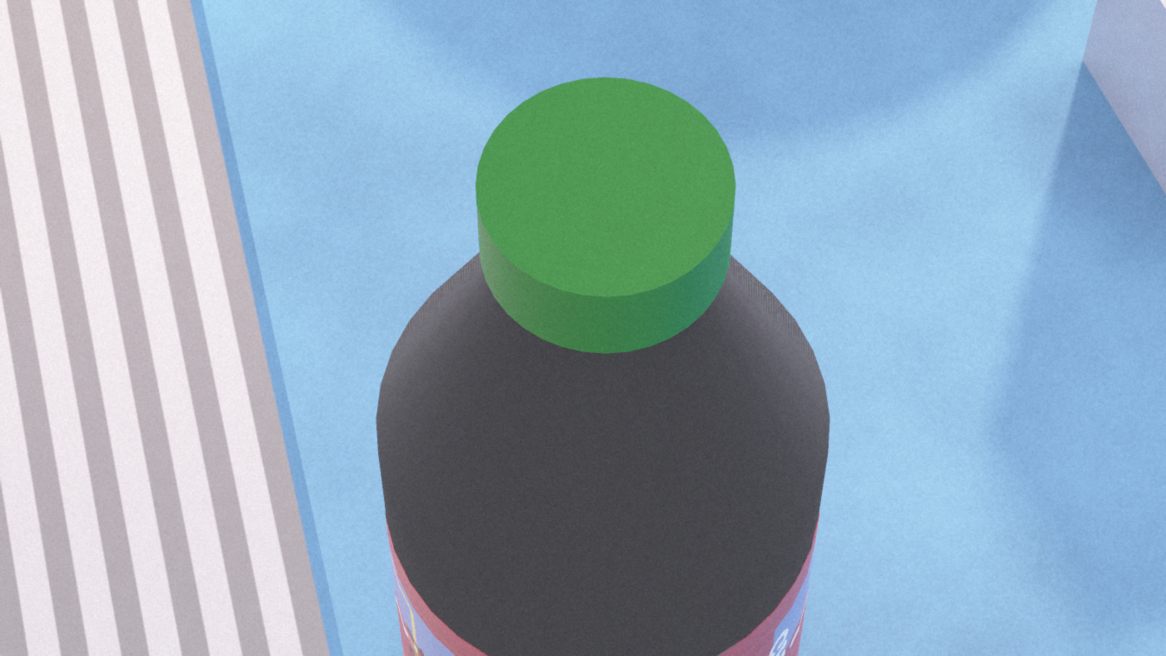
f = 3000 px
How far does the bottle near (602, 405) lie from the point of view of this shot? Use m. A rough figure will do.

Approx. 0.36 m

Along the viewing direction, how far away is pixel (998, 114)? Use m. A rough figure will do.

Approx. 0.58 m

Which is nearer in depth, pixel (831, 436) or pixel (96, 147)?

Pixel (831, 436)

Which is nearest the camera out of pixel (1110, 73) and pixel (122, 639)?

Pixel (1110, 73)

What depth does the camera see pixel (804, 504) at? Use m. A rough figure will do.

Approx. 0.39 m

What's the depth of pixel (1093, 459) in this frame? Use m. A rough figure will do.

Approx. 0.54 m

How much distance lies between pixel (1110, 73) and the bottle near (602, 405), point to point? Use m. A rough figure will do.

Approx. 0.24 m

